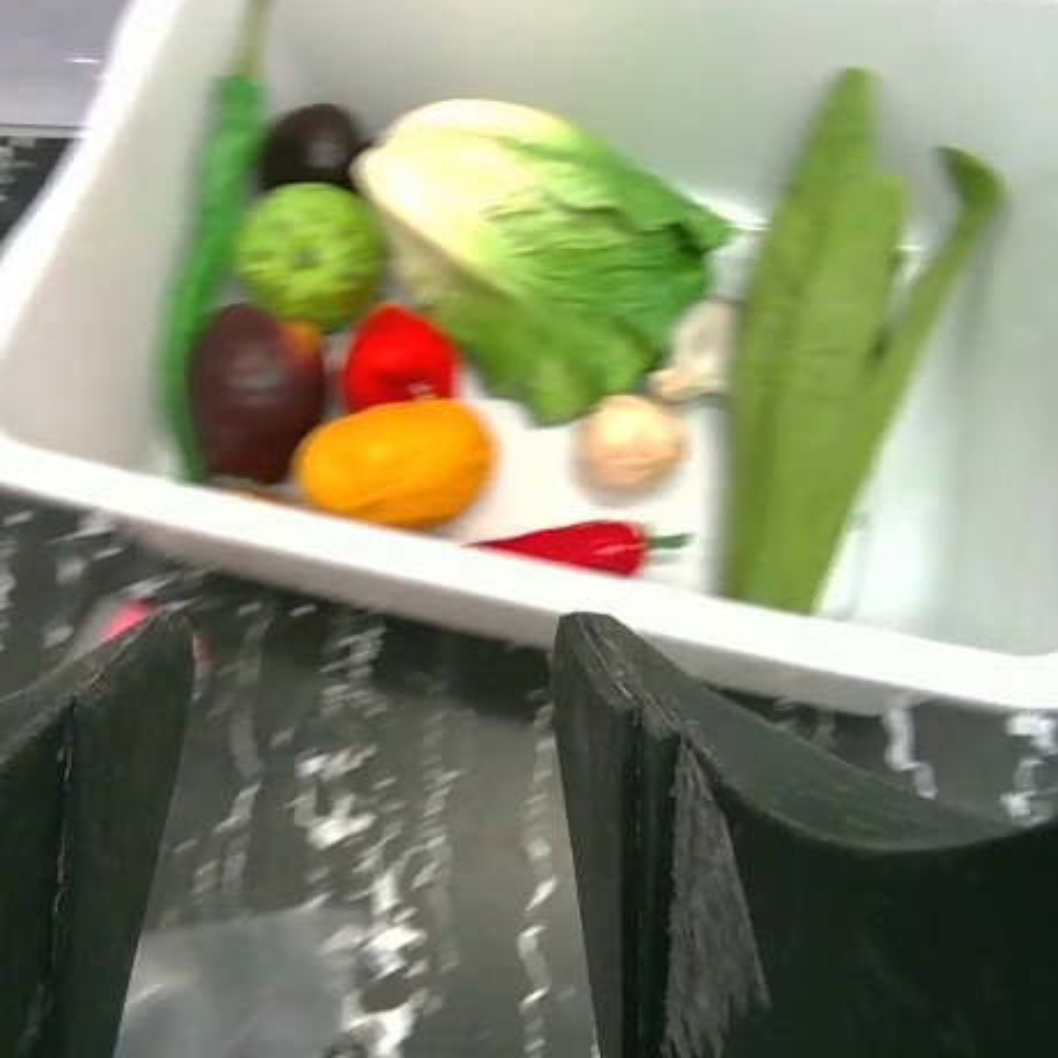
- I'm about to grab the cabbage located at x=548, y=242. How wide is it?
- 11.3 centimeters.
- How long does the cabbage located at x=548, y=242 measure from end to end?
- 16.9 centimeters.
